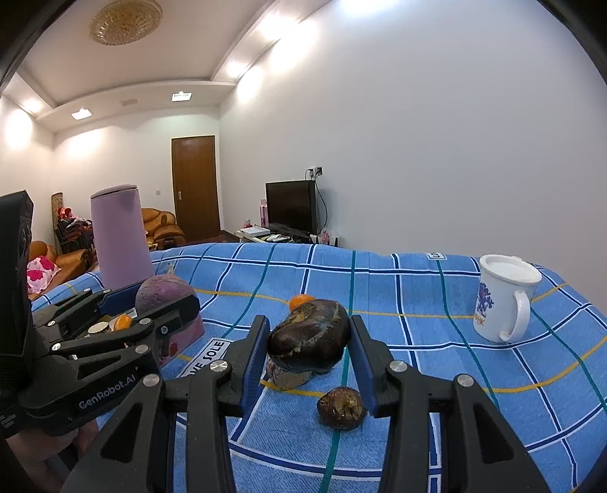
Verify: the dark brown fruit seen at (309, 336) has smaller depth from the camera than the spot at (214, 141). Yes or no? yes
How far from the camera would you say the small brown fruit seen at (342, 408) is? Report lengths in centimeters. 15.6 cm
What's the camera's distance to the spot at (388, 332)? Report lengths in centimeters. 27.7 cm
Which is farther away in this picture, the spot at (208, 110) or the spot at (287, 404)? the spot at (208, 110)
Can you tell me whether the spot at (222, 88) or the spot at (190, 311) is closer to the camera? the spot at (190, 311)
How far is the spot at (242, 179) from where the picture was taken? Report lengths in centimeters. 321.9 cm
